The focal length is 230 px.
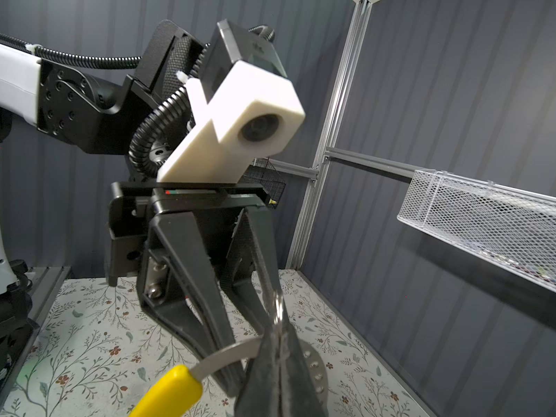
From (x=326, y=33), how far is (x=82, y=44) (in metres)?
0.70

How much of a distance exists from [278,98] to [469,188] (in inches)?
19.07

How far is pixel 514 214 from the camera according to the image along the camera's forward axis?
379 mm

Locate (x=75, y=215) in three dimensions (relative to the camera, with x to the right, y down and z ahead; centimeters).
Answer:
(-53.7, 1.8, 62.9)

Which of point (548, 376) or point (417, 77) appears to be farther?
point (417, 77)

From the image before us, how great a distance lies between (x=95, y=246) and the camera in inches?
26.31

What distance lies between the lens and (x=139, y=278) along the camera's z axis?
140 millimetres

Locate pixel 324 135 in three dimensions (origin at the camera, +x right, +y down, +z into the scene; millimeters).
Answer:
(175, -263, 884)

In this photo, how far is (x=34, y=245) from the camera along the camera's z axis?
0.61 meters

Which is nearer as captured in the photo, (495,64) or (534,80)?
(534,80)

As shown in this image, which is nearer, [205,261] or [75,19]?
[205,261]

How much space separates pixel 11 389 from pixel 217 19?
829 mm

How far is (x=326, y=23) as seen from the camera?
77.3 centimetres

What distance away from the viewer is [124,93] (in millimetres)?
188

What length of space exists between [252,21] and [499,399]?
3.311 ft

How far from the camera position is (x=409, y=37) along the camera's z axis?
0.66m

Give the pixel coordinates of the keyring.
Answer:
(315, 364)

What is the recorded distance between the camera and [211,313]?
108 millimetres
